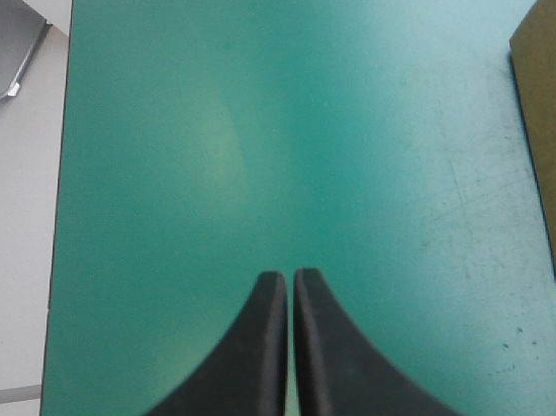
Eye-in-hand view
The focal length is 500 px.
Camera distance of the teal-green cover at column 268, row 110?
38cm
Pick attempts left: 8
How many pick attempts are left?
There are 8 pick attempts left.
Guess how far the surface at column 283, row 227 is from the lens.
35cm
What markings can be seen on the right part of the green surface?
There are faint scuffs and small specks on it.
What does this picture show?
It shows a smooth teal-green surface seen close up, with a dark, blurry gripper shape reaching in from the bottom edge.
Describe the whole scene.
A flat teal-green surface fills most of the view, with soft patches of reflected light on it. A pale grey area lies along the left side, and a brownish edge shows at the upper right. Dark, out-of-focus gripper parts stick up from the bottom.
